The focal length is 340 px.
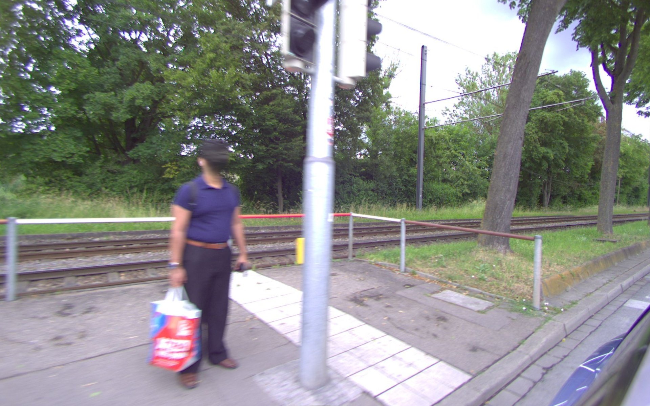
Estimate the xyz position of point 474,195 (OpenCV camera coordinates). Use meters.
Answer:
(13.44, -0.30, 29.34)

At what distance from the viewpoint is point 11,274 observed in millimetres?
5669

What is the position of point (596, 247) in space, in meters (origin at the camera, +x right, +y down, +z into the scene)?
(6.58, 1.12, 8.01)

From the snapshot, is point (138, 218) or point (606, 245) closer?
point (606, 245)

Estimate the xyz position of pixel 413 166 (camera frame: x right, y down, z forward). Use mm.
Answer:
(7004, -2381, 25322)

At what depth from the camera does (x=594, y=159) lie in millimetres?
40021

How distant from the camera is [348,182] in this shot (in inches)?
913

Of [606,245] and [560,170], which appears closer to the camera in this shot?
[606,245]

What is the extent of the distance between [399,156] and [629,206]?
138 ft

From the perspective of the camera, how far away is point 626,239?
9.40 m

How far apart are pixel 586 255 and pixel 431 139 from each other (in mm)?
18423

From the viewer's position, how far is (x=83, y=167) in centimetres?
1851

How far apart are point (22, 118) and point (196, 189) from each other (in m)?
16.7

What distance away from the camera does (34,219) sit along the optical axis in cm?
399

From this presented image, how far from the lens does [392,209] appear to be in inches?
790

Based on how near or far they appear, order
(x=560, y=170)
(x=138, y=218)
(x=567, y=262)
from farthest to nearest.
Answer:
1. (x=560, y=170)
2. (x=138, y=218)
3. (x=567, y=262)

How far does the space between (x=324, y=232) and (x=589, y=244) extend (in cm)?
874

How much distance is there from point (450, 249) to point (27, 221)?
21.6ft

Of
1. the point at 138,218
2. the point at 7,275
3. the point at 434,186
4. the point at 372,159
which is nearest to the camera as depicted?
the point at 7,275

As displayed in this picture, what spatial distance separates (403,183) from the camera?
24.6 m

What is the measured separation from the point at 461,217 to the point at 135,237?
18.1 metres

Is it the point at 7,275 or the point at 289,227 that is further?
the point at 289,227

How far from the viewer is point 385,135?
23.8 meters
